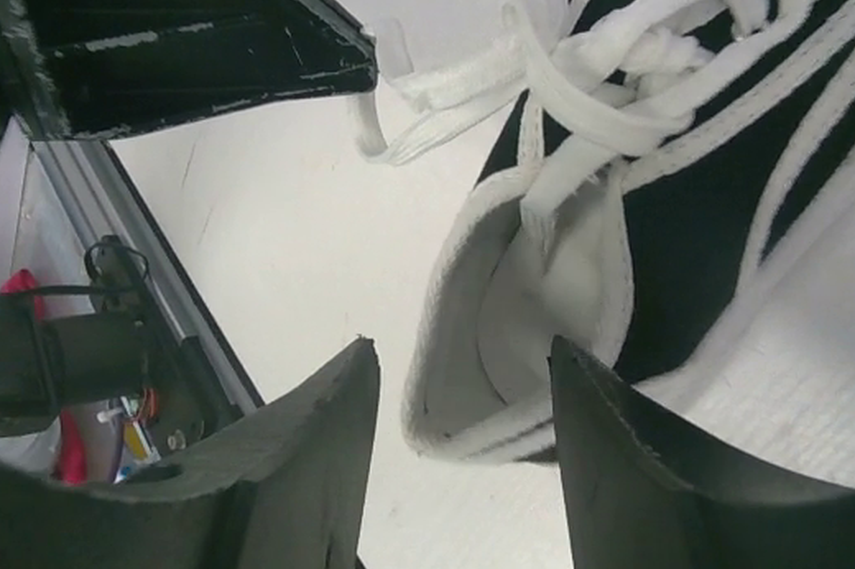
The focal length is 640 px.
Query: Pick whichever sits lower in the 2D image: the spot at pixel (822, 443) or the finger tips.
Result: In the 2D image, the spot at pixel (822, 443) appears lower than the finger tips.
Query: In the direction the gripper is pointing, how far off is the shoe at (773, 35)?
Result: Still 4.5 centimetres.
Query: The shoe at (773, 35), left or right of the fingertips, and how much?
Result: 6.6 centimetres right or so.
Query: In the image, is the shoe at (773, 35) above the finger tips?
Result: Yes.
